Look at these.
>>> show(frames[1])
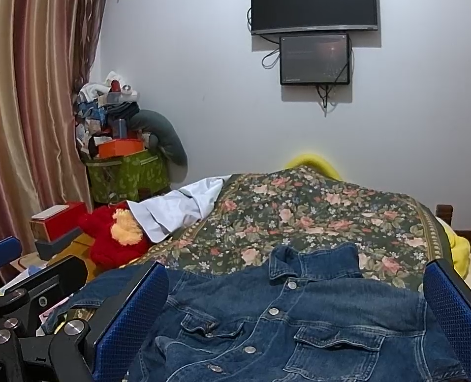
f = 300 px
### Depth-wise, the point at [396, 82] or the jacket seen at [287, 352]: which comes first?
the jacket seen at [287, 352]

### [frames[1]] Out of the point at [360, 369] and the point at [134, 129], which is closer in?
the point at [360, 369]

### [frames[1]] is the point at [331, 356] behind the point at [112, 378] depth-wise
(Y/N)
Y

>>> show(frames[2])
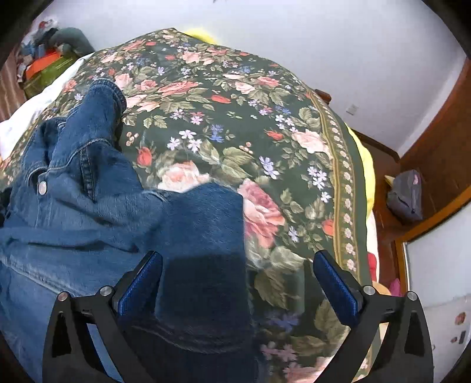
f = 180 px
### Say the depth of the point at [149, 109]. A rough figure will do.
18 centimetres

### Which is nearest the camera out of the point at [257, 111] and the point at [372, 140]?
the point at [257, 111]

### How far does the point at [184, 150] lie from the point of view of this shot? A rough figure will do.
16 centimetres

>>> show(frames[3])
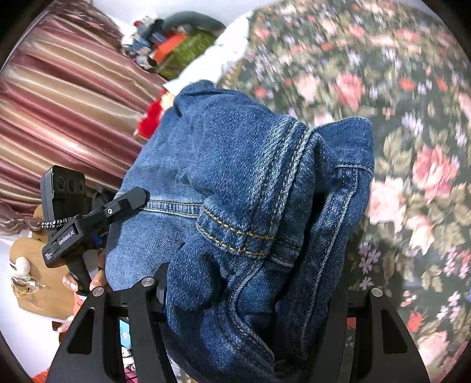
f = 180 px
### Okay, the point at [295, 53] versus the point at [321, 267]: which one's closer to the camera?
the point at [321, 267]

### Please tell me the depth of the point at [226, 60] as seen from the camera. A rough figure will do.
42 centimetres

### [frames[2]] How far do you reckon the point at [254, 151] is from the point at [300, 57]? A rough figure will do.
121 centimetres

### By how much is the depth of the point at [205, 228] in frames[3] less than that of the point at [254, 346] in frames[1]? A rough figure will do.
35 centimetres

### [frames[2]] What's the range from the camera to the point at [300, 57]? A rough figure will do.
89 centimetres

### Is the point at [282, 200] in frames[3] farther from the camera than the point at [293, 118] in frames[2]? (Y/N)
N

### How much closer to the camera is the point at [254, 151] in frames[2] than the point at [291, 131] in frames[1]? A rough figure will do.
160 centimetres

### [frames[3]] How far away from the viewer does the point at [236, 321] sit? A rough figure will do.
6 centimetres

